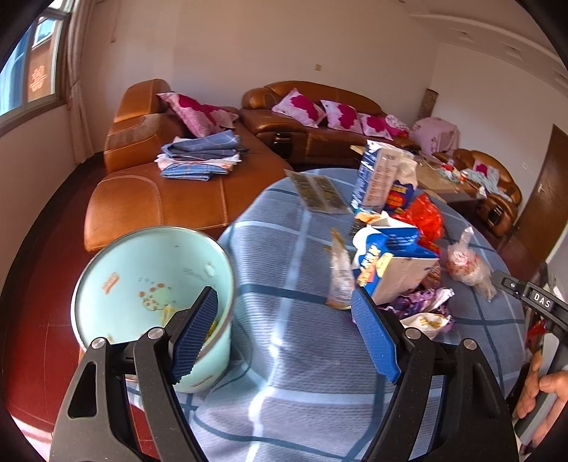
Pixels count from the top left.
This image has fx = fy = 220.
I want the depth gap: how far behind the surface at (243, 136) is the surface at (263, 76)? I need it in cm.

69 centimetres

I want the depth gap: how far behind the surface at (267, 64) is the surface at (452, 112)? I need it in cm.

67 centimetres

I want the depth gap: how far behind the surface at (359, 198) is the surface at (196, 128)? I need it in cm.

83 centimetres

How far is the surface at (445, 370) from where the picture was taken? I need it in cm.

5 centimetres

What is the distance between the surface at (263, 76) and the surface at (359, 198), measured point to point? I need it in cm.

254 centimetres

